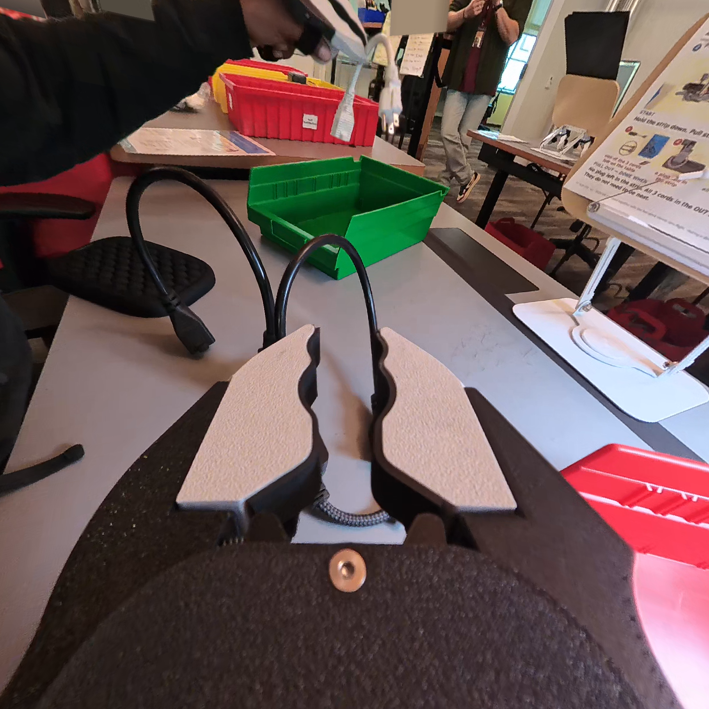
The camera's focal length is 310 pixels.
1. Can you tell how far the spot at <339, 420> is from the camera?
Approximately 30.1 cm.
2. Quick one: the green bin at pixel <339, 211> or the bench at pixel <440, 320>, which is farther out from the camera?
The green bin, I'd say.
3. how far between the spot at <477, 444> and the green bin at pixel <339, 211>
My estimate is 68.3 cm.
4. How far does the camera sit from the spot at <523, 395>?
It's 36.7 cm away.
5. 3.2 cm: is the spot at <477, 444> farther than that from the camera? True or false?
true
6. So how far is the spot at <57, 451> from the bench at pixel <440, 320>?
Best guess: 42.7 cm.
7. Which has more distance from the camera: the spot at <47, 436> or the spot at <405, 169>?
That's the spot at <405, 169>.
8. Estimate the extra distance from the camera to the spot at <44, 61> compared with the spot at <57, 451>.
by 6.8 cm
